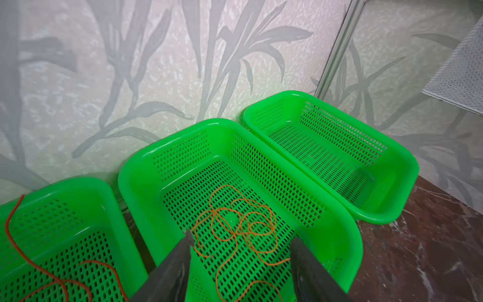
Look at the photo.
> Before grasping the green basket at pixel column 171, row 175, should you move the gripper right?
Nope
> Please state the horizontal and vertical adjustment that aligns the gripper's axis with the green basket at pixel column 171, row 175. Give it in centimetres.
left: 15.4, down: 13.5
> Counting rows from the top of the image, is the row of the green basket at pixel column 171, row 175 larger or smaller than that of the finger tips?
Smaller
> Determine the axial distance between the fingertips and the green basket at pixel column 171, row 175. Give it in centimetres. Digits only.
26.4
